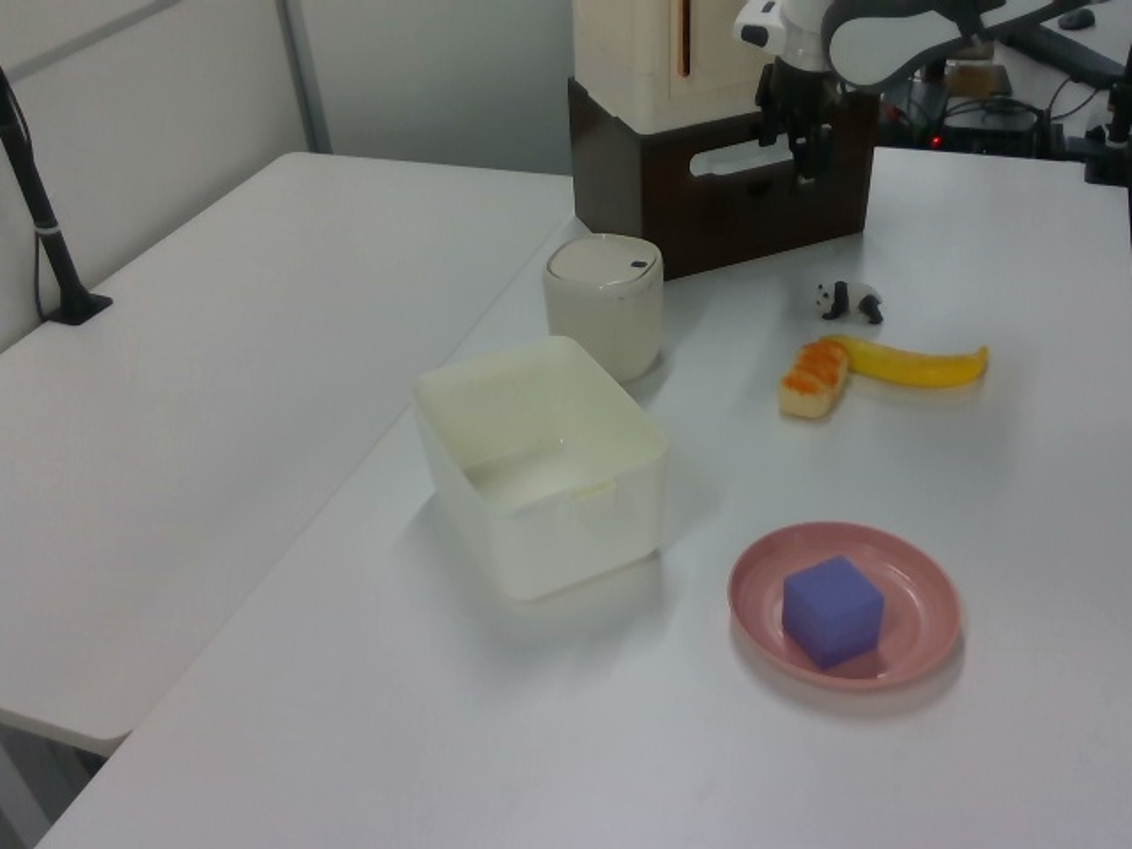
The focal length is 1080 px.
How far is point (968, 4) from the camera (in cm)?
95.0
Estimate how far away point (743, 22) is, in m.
1.174
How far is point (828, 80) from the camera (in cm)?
119.1
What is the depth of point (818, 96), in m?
1.203
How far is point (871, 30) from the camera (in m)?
1.001
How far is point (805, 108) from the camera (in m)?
1.216
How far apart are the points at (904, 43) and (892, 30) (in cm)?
1.6
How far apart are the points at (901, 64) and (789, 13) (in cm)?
17.6
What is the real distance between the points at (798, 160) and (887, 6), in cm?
28.4
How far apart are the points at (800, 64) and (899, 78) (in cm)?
16.1
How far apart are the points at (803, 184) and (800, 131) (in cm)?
6.7
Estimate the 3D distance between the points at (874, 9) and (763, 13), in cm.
20.1
